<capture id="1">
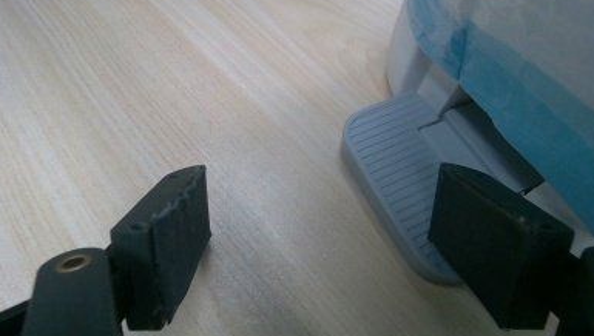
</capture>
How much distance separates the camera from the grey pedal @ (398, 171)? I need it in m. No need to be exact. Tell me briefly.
Around 0.12 metres.
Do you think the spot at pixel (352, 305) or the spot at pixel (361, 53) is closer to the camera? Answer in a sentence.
The spot at pixel (352, 305) is the nearer one.
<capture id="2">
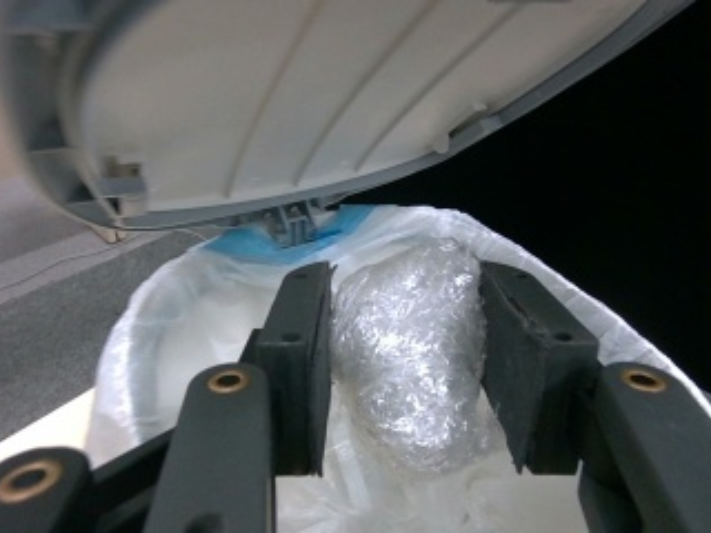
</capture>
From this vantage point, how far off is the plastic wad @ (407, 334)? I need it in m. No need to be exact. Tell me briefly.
Roughly 0.09 metres.
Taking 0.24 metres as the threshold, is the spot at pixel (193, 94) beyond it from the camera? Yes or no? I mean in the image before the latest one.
no
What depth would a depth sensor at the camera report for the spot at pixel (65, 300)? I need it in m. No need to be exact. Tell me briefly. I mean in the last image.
1.43 metres from the camera.
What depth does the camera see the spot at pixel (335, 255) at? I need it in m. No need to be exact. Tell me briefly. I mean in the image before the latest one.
0.11 metres or so.
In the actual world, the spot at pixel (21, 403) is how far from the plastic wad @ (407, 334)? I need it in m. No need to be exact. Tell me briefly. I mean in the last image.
approx 1.36 metres
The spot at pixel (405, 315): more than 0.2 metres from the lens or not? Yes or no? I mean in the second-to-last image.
no
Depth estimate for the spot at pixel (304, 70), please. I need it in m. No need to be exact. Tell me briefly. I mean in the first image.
About 0.16 metres.
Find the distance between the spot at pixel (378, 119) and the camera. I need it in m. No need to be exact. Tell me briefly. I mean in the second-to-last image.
About 0.13 metres.
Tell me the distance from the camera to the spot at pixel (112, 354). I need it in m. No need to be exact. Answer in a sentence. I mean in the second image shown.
I'd say 0.17 metres.
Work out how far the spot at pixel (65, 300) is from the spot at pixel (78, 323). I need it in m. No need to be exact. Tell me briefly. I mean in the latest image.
About 0.12 metres.
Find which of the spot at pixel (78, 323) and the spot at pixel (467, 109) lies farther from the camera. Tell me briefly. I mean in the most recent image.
Looks like the spot at pixel (78, 323).
